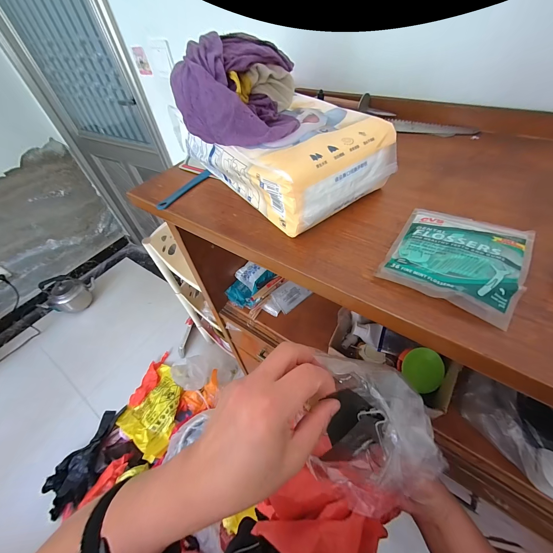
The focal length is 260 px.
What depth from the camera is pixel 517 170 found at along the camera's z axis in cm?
34.4

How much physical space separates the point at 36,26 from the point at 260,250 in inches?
63.34

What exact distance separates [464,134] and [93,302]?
211.6 cm

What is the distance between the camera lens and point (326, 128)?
292 mm

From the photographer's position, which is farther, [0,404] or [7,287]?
[7,287]

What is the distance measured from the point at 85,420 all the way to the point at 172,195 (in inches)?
57.51

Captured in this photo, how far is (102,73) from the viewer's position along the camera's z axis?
3.462 ft

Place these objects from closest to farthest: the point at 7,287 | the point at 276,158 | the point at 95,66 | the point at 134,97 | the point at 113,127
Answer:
the point at 276,158
the point at 134,97
the point at 95,66
the point at 113,127
the point at 7,287

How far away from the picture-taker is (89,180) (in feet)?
5.79

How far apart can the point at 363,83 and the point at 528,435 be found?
30.88 inches

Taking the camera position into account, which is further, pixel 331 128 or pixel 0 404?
pixel 0 404

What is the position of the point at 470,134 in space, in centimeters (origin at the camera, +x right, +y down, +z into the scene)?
(32.4, -23.7, 42.6)

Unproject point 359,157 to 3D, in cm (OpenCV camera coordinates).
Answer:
(9.0, -12.9, 27.6)

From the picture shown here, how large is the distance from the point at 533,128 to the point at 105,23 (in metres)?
1.11

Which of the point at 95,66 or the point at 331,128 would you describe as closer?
the point at 331,128

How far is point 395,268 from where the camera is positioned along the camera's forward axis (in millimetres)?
243

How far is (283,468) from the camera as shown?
17.5cm

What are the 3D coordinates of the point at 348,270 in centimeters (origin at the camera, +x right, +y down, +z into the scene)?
(7.4, -0.7, 25.9)

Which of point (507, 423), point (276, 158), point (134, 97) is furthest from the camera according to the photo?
point (134, 97)

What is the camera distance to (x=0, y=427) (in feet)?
4.07

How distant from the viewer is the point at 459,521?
267 mm

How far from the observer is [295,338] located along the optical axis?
1.959 feet

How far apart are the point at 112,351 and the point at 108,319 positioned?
21.6 centimetres
